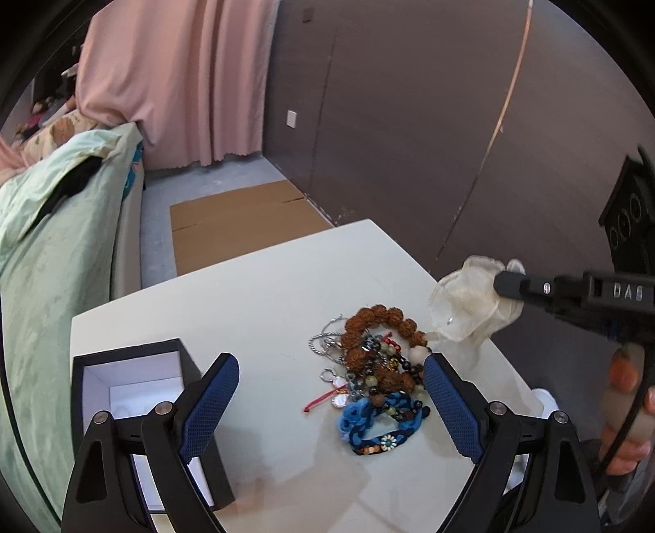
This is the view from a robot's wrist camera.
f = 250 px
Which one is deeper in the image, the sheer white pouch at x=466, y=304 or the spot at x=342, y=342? spot at x=342, y=342
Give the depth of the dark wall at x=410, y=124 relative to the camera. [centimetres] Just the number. 59.8
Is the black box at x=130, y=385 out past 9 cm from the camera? Yes.
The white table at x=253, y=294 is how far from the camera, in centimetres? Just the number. 25.6
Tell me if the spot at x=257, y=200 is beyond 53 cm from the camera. Yes.
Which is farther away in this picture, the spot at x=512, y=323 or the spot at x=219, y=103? spot at x=219, y=103
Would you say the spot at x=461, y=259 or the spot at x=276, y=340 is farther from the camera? spot at x=461, y=259
